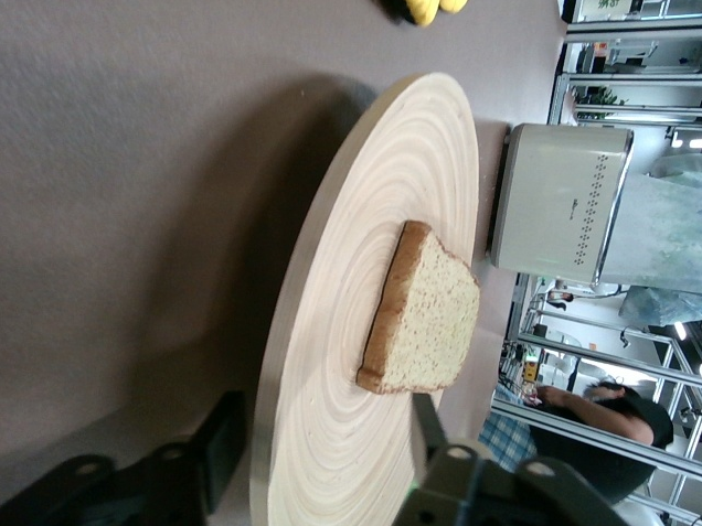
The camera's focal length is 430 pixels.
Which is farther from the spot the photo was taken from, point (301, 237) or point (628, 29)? point (628, 29)
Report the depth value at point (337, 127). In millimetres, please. about 224 mm
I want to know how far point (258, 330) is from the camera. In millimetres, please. about 197 mm
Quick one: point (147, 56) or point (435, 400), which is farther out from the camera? point (435, 400)
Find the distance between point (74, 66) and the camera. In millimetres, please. about 108 mm
